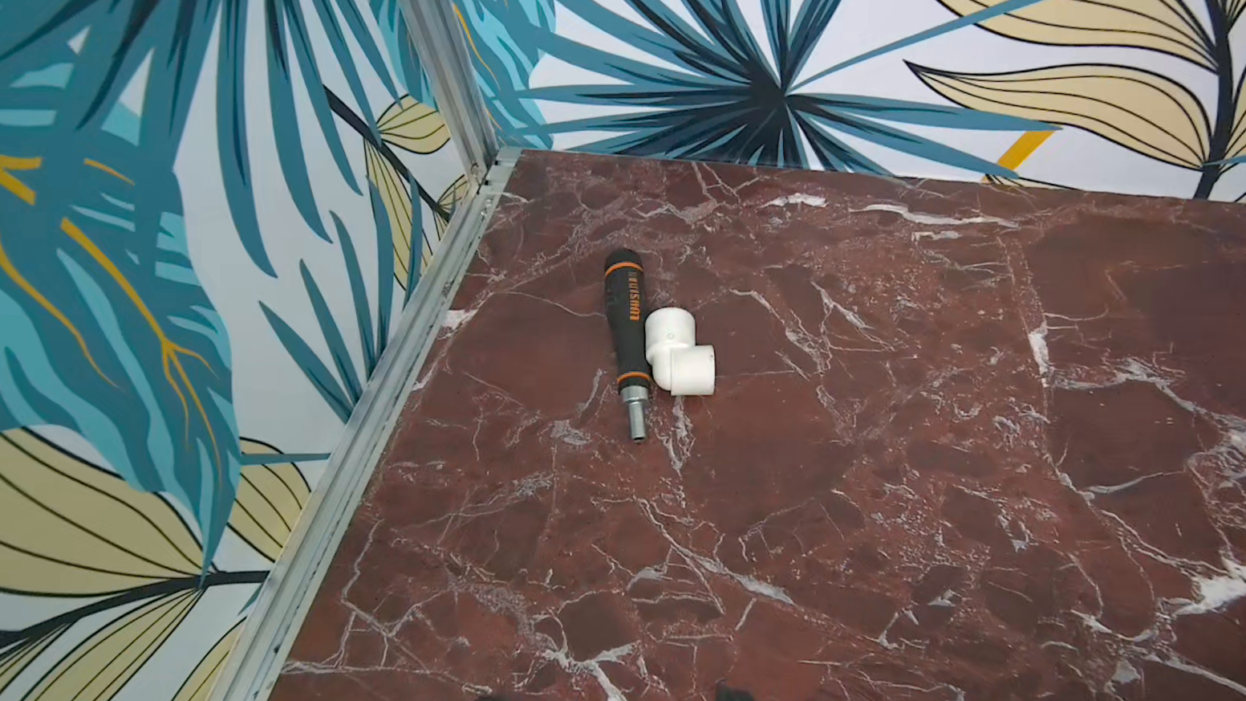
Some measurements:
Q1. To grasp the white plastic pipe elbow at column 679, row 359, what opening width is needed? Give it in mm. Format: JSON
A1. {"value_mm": 48}

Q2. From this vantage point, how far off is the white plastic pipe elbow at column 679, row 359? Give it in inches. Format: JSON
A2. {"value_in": 15.2}

